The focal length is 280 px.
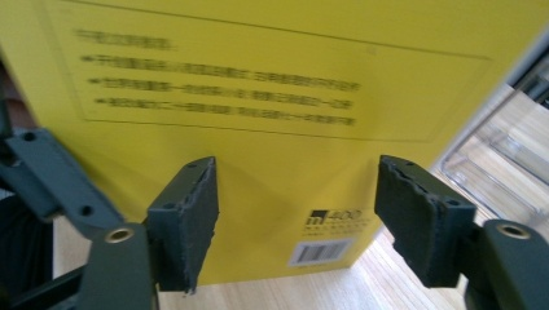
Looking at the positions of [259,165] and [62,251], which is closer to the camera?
[259,165]

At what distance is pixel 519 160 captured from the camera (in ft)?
1.010

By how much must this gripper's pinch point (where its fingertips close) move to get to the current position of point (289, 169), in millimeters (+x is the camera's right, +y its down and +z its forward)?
(-2, 0, 6)

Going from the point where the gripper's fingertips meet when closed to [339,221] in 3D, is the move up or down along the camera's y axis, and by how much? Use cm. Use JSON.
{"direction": "down", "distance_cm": 2.9}

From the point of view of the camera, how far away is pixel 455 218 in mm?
67

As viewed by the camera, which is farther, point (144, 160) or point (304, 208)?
point (304, 208)

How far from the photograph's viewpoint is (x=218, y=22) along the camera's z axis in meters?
0.078

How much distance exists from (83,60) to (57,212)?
0.151 feet

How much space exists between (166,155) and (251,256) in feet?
0.272

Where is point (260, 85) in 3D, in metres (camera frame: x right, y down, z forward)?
(-0.004, -0.023, 0.092)

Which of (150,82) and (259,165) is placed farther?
(259,165)

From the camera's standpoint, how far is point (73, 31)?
7.3 centimetres

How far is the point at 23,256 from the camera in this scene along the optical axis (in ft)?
0.713

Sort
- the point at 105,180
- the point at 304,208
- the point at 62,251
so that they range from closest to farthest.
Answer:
the point at 105,180 → the point at 304,208 → the point at 62,251

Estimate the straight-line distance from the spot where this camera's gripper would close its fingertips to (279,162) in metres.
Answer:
0.008

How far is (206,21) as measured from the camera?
0.254ft

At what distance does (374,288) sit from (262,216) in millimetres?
105

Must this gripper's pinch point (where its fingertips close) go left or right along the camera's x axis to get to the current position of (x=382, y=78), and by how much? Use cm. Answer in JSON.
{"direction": "right", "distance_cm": 2.9}

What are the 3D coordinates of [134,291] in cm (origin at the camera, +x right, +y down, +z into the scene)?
(-2.4, 2.4, 4.9)

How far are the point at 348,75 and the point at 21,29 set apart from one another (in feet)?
0.304

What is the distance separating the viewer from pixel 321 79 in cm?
9.4

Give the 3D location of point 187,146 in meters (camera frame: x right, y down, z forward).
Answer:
(-0.032, -0.003, 0.102)

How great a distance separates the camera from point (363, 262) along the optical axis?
7.68 inches

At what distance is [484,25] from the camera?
9.0 cm

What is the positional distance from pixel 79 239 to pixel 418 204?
0.190 m

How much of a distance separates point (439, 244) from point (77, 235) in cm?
19.6

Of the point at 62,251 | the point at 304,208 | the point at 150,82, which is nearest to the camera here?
the point at 150,82
